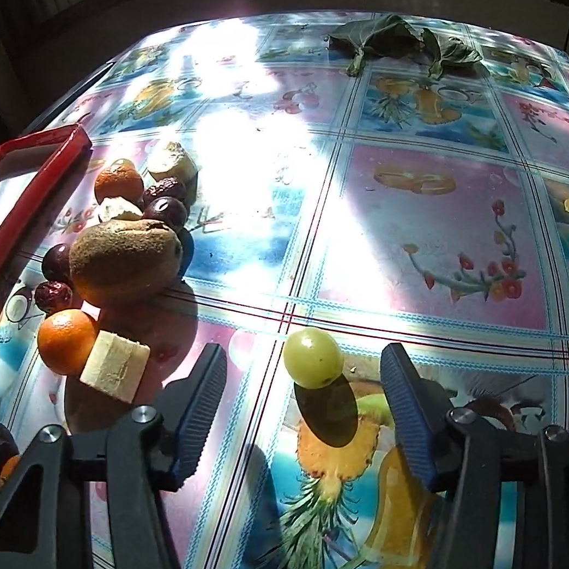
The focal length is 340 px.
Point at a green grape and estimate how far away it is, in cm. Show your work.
Pixel: (313, 356)
Endpoints: (298, 330), (326, 385)
Span in the image = sqrt((326 - 298)^2 + (385 - 330)^2) = 62 px
Actual span ≈ 2.5 cm
Distance from the camera = focal length * actual span / span in the image = 340 * 2.5 / 62 = 13.7 cm
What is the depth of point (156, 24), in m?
1.080
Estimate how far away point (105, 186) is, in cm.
18.6
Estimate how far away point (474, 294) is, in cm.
15.4
